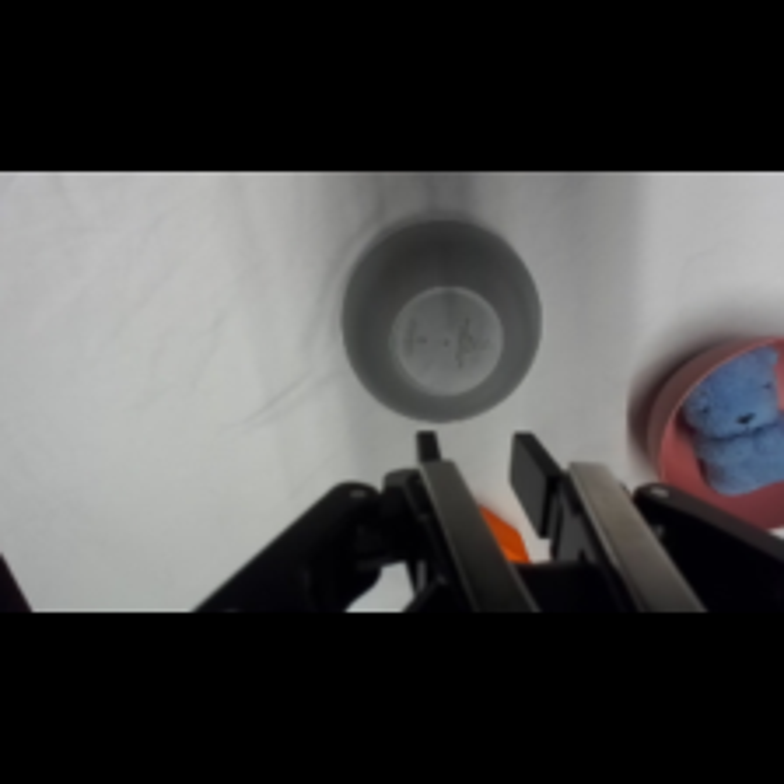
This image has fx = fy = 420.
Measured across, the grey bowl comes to 16.1 cm.
